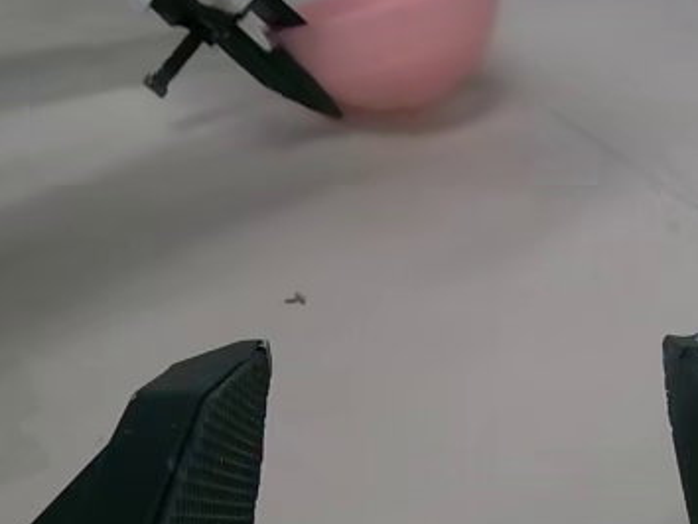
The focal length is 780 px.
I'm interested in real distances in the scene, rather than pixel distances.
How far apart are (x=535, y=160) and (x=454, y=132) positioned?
0.161 ft

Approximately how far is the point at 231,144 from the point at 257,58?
55mm

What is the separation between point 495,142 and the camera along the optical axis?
0.431 meters

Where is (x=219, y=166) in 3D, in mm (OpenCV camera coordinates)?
(-67, -50, 412)

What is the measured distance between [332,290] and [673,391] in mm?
243

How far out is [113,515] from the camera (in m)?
0.064

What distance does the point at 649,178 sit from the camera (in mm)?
407

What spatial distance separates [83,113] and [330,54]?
0.153 m

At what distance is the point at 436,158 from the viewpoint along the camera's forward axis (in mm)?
417

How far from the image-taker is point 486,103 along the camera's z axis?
463mm

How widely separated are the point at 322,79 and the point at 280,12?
39mm

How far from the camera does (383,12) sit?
0.386 meters

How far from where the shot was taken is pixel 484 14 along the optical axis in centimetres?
41.4

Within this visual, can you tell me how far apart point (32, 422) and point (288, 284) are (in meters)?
0.114

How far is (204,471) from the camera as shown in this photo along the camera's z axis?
0.073m

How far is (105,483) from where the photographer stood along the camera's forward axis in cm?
6.7

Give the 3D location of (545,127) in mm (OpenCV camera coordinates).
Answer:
(114, -78, 445)

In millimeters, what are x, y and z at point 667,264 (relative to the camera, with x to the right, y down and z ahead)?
(148, 1, 353)
